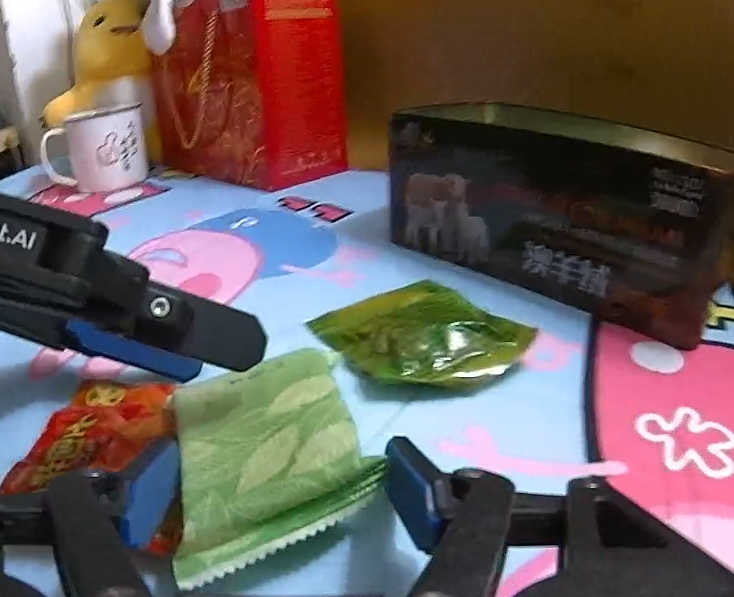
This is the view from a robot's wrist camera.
<question>What is the true 3D distance from the point at [397, 360] to the point at [542, 318] (cm)? Leave out the unit.</question>
<answer>8.6</answer>
<question>Please report the distance between the lens and the point at [420, 380]. (Unit: cm) Leave out the unit.</question>
<answer>20.3</answer>
<question>Work out how far the point at [498, 10] is from the camera's viewpoint. (Unit: cm) Leave out the unit.</question>
<answer>39.8</answer>
<question>The point at [38, 369] to the point at [385, 254], how far (cm)? Leave out the unit.</question>
<answer>20.7</answer>
<question>The point at [385, 254] — depth (cm)? Leave out the unit.</question>
<answer>32.6</answer>
<question>Please give distance of the point at [420, 380] from the point at [498, 10]. (Unit: cm) Leave out the unit.</question>
<answer>34.7</answer>
